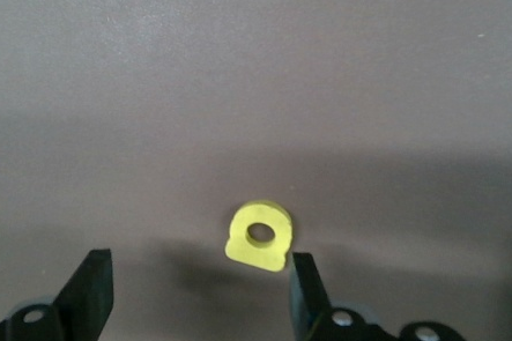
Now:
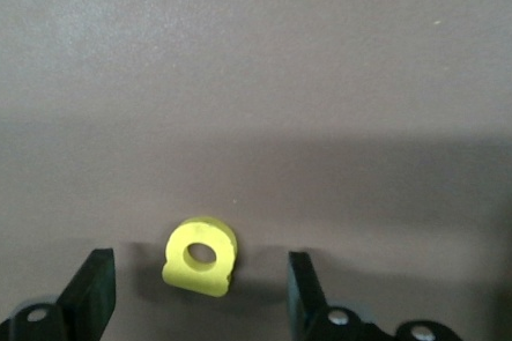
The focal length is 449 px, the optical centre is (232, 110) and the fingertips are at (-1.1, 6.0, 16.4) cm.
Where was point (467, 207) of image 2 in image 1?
[487, 216]
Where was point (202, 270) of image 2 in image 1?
[262, 247]
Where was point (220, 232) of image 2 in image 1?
[279, 214]
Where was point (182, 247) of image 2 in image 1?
[244, 226]
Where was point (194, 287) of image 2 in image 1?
[254, 262]
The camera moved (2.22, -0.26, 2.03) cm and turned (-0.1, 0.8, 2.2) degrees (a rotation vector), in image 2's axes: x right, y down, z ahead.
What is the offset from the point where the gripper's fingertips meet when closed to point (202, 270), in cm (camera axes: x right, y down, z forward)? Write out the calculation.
Same point in image 1: (262, 247)
Lens distortion: small
Corrected for the turn = (262, 247) rotated by (0.1, -0.8, -2.2) degrees = (261, 245)
Disparity in x = 261 − 202 = 59 px
Pixels from centre = 261 − 232 = 29 px
Depth = (focal length × move right − pixels from centre × move ahead) / disparity = (449 × 2.22 − 29 × 2.03) / 59 = (996.78 − 58.87) / 59 = 937.91 / 59 = 15.9 cm
Right of the camera = (x − centre x) × depth / focal length = (202 − 232) × 15.9 / 449 = -1.1 cm
Down from the camera = (y − centre y) × depth / focal length = (270 − 110) × 15.9 / 449 = 5.7 cm
From the fingertips = (right, down, depth) − fingertips = (-1.1, 5.7, 15.9) − (-1.1, 6.0, 16.4) = (0.0, -0.3, -0.5) cm
Between the fingers? yes
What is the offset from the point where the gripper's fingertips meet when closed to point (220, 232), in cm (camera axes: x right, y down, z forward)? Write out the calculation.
Same point in image 1: (279, 214)
Lens distortion: small
Corrected for the turn = (279, 214) rotated by (0.1, -0.8, -2.2) degrees = (277, 211)
Disparity in x = 277 − 220 = 57 px
Pixels from centre = 277 − 232 = 45 px
Depth = (focal length × move right − pixels from centre × move ahead) / disparity = (449 × 2.22 − 45 × 2.03) / 57 = (996.78 − 91.35) / 57 = 905.43 / 57 = 15.9 cm
Right of the camera = (x − centre x) × depth / focal length = (220 − 232) × 15.9 / 449 = -0.4 cm
Down from the camera = (y − centre y) × depth / focal length = (232 − 110) × 15.9 / 449 = 4.3 cm
From the fingertips = (right, down, depth) − fingertips = (-0.4, 4.3, 15.9) − (-1.1, 6.0, 16.4) = (0.7, -1.7, -0.5) cm
Between the fingers? maybe
